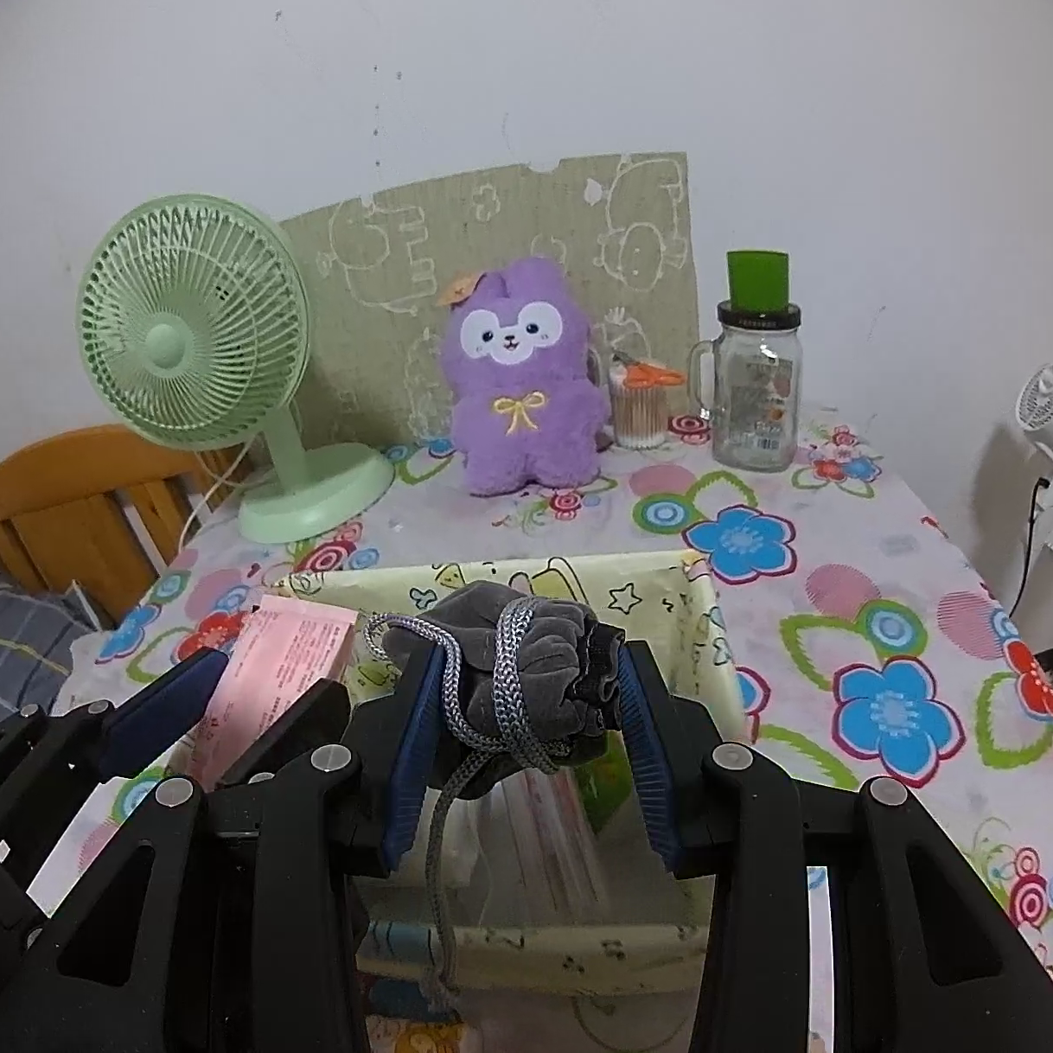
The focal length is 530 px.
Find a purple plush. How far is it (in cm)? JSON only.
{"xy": [526, 411], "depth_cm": 43.5}
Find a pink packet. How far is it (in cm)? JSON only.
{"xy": [291, 645], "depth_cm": 14.9}
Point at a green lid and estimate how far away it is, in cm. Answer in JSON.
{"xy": [757, 274], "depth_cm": 35.5}
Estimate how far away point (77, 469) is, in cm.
60.8
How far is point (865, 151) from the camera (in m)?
0.38
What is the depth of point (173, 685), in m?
0.12
